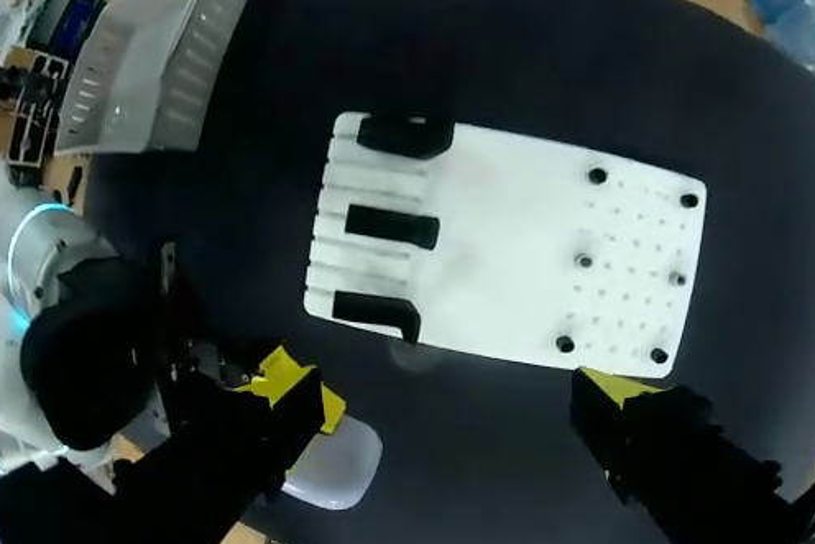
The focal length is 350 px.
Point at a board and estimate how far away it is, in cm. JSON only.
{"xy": [498, 247], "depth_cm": 23.8}
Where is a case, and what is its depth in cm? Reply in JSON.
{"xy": [331, 465], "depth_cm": 9.9}
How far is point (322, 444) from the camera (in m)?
0.104
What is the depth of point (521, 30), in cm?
23.6
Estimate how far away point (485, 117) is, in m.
0.241
